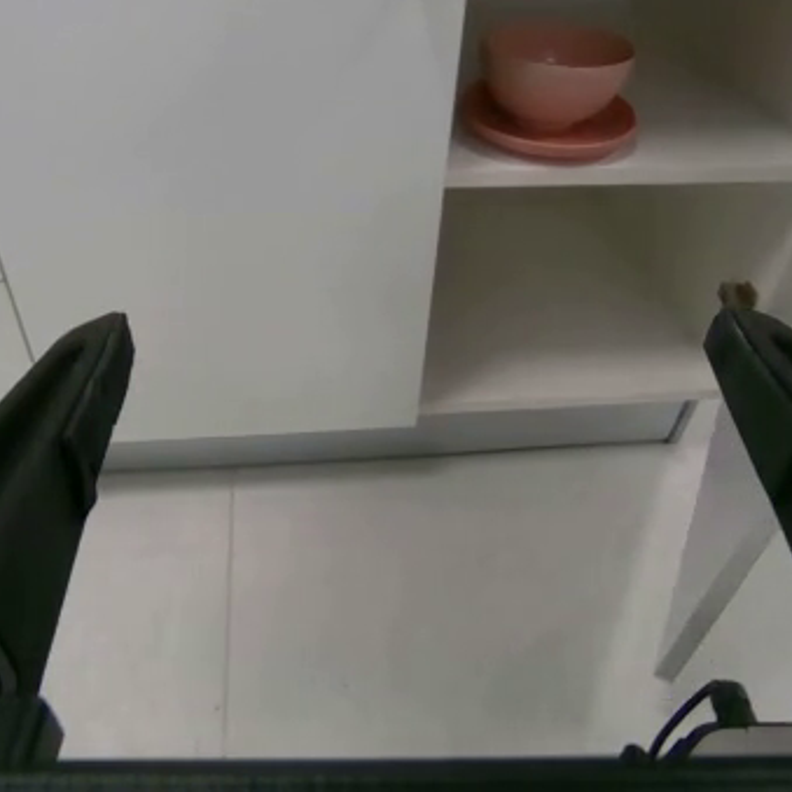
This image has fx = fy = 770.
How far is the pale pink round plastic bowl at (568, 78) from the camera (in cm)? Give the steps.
True size ≈ 12.4 cm
Opposite edges: (487, 78), (627, 78)
Size in pixels = 627 - 487 = 140 px
Distance from the camera = focal length · true size / size in pixels = 770 · 12.4 / 140 = 68.2 cm
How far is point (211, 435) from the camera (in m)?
0.804
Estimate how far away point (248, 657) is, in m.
0.752
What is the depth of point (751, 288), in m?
0.822
